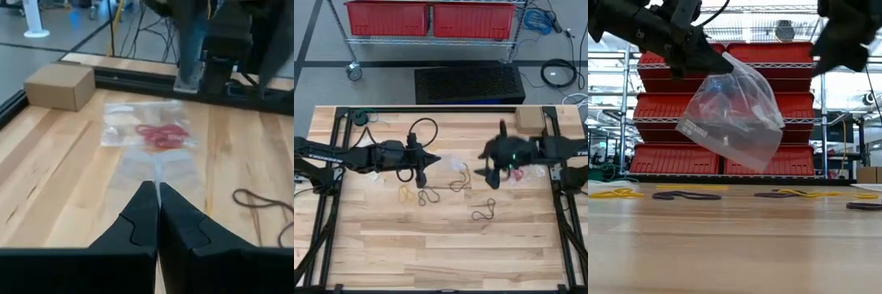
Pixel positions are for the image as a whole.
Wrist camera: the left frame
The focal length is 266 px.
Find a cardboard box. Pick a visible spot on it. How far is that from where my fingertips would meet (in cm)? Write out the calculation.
Where the fingertips would meet: pixel (155, 196), depth ≈ 11.0 cm
Cardboard box: pixel (60, 86), depth ≈ 50.0 cm
Ahead = object depth - fingertip depth = 50.0 - 11.0 = 39.0 cm
Right of the fingertips ≈ -14.2 cm
Down from the fingertips ≈ -13.9 cm
Straight-line distance = √(ahead² + right² + down²) = √(39.0² + (-14.2)² + (-13.9)²) = 43.8 cm
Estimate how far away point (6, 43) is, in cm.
303.0
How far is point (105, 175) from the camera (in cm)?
39.1
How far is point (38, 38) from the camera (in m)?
3.22
